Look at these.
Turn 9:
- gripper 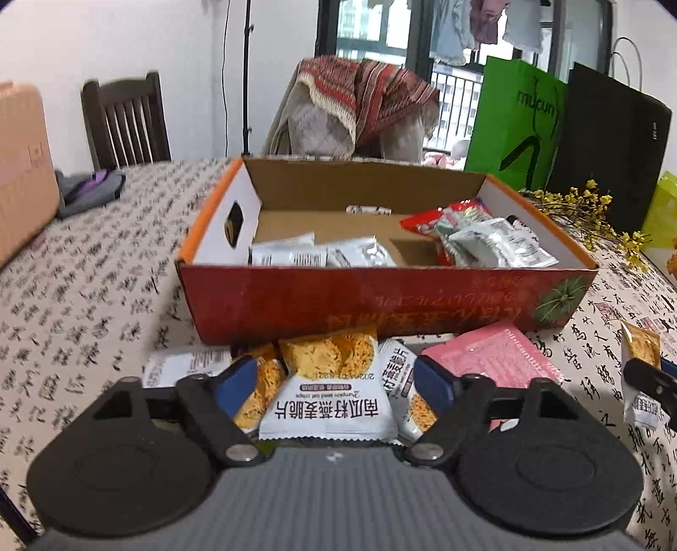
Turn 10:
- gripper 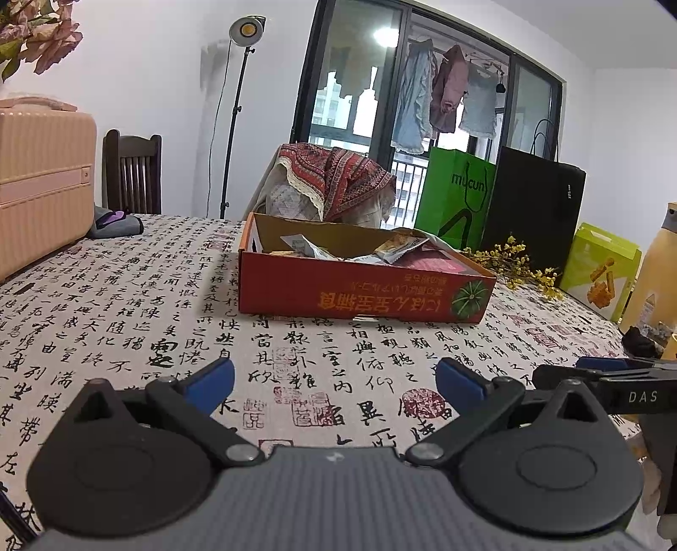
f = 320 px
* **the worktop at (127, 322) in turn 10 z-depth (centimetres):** 26.9
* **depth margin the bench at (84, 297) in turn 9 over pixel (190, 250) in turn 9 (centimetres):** 5.4
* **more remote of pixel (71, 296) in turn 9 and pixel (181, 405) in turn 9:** pixel (71, 296) in turn 9
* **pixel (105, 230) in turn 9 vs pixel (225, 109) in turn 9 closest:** pixel (105, 230) in turn 9
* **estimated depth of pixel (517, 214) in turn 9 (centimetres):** 32.3
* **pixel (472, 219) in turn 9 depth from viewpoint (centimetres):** 29.8
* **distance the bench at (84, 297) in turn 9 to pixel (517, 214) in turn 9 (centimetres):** 47.2
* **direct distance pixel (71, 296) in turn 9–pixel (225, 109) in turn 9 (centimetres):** 158.7
